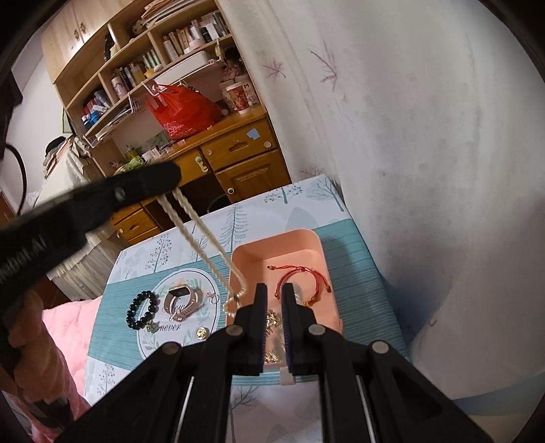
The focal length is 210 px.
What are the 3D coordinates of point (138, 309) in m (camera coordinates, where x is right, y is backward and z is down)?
(-0.288, -0.355, 0.160)

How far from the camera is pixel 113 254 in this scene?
114.8cm

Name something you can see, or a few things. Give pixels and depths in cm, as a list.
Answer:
- table (358, 258): 27.9 cm

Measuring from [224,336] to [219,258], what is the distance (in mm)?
311

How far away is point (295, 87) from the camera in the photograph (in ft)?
1.476

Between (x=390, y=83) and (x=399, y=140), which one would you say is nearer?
(x=390, y=83)

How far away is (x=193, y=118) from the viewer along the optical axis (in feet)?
2.957

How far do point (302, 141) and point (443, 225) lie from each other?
1.685ft

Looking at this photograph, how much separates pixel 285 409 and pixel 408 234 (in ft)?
0.756

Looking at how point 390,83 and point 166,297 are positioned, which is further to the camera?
point 166,297

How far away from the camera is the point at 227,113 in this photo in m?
1.114

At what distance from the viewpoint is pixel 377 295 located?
23.3cm

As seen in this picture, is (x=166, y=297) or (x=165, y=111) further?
(x=165, y=111)

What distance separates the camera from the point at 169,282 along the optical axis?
1.240 feet

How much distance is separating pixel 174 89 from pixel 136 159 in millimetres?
650

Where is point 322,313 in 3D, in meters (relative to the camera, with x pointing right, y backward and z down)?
(0.061, -0.240, 0.098)

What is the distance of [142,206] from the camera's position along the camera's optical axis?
1.041 m

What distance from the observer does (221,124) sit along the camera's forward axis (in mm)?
932
